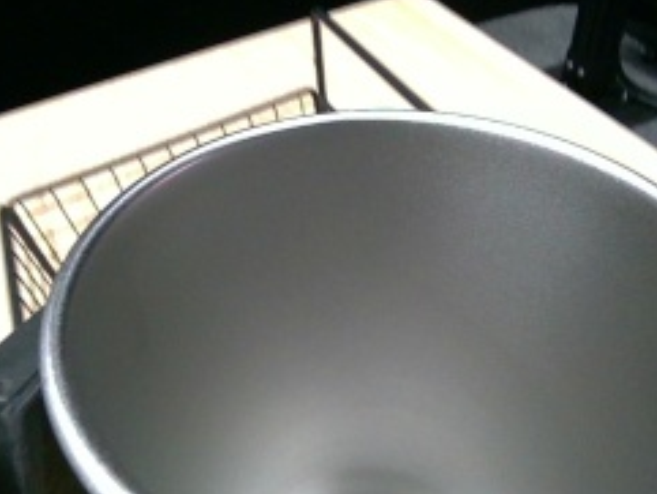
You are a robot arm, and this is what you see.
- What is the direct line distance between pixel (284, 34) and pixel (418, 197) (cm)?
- approx. 42.3 centimeters
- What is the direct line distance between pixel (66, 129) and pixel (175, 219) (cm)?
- approx. 37.8 centimeters
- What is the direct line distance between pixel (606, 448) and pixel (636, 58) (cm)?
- approx. 170.5 centimeters
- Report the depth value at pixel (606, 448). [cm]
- approx. 9.0 centimeters
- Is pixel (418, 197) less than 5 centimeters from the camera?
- no
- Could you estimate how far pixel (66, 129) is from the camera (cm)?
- approx. 42.1 centimeters
